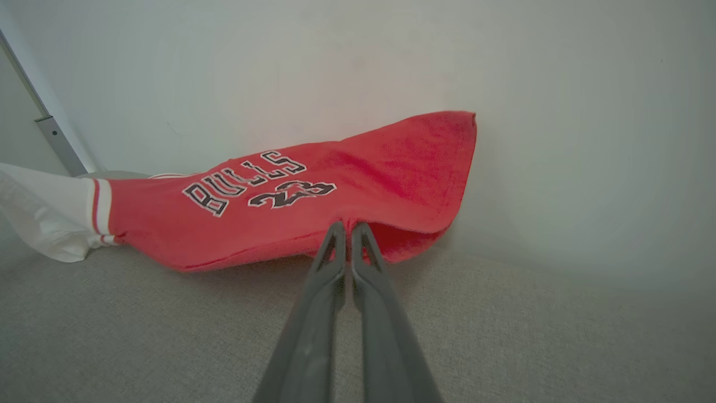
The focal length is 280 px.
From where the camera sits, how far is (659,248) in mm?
274

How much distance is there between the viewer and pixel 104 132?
2.315 feet

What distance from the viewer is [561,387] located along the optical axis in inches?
6.47

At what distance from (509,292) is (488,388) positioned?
93 millimetres

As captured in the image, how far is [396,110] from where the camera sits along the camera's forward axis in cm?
33.1

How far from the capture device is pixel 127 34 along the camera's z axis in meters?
0.48

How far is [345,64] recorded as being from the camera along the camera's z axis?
1.085 feet

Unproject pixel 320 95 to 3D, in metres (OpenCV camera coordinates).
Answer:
(-0.049, -0.140, 0.368)

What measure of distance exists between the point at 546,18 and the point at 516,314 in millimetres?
253

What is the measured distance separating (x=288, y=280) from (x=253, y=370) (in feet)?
0.25

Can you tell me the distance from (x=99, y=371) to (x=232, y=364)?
0.292 feet

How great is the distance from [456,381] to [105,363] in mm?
232

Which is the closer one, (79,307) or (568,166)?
(79,307)

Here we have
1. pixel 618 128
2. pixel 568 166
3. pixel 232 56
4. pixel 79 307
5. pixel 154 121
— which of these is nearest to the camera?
pixel 79 307

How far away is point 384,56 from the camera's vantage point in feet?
1.01

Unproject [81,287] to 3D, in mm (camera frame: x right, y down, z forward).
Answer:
(-243, 78, 230)

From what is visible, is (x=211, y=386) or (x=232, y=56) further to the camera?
(x=232, y=56)

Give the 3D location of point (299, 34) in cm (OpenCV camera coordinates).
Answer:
(-7.1, -20.7, 33.9)

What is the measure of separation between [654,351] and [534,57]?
0.839ft

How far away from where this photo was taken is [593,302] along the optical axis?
22.6 centimetres

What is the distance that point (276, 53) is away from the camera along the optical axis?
367mm

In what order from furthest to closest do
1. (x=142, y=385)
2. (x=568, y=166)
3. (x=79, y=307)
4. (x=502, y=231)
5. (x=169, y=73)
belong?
(x=169, y=73), (x=502, y=231), (x=568, y=166), (x=79, y=307), (x=142, y=385)

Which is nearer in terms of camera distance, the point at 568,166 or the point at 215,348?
the point at 215,348
